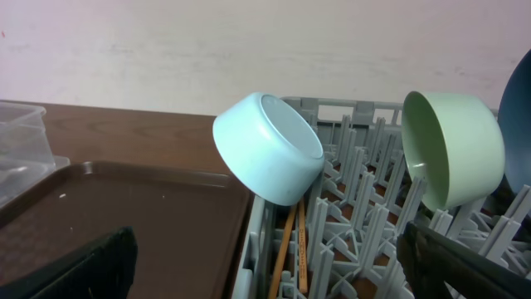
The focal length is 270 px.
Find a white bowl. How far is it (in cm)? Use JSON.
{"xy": [268, 144], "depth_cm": 21.5}
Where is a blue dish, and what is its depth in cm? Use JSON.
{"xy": [515, 106], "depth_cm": 29.5}
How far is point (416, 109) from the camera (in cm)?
27.0
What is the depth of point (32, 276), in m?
0.06
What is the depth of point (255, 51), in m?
0.55
